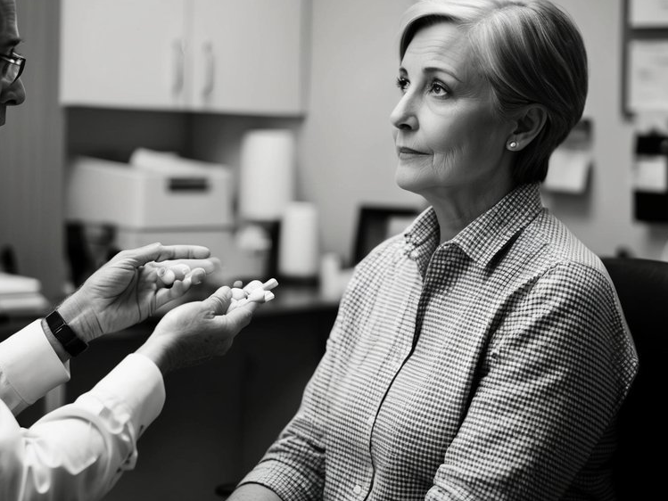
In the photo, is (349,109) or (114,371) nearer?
(114,371)

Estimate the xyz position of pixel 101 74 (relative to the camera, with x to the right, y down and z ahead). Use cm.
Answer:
(-69, -52, 331)

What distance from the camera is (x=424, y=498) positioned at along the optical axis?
151 centimetres

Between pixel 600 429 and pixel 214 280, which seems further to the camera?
pixel 214 280

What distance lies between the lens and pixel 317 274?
3984 mm

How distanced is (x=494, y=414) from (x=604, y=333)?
0.19 metres

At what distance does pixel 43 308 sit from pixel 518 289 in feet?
5.67

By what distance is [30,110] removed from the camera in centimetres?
314

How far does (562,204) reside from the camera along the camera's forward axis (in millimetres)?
3654

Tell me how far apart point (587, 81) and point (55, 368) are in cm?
86

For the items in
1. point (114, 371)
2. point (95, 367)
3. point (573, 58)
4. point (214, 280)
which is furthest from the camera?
point (214, 280)

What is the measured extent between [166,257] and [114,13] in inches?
72.7

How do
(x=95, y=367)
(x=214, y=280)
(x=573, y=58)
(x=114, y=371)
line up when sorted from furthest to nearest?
(x=214, y=280) → (x=95, y=367) → (x=573, y=58) → (x=114, y=371)

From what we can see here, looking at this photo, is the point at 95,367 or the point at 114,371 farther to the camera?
the point at 95,367

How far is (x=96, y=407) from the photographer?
124 centimetres

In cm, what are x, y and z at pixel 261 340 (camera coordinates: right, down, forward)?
(-23, 29, 368)

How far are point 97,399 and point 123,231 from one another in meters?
2.23

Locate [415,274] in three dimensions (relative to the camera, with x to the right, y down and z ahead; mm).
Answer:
(122, 36, 1735)

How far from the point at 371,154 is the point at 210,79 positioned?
2.14 ft

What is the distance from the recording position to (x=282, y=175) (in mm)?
3920

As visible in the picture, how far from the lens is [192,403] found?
358cm

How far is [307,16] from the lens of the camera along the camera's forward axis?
4.05m

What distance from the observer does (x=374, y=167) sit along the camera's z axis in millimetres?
3972
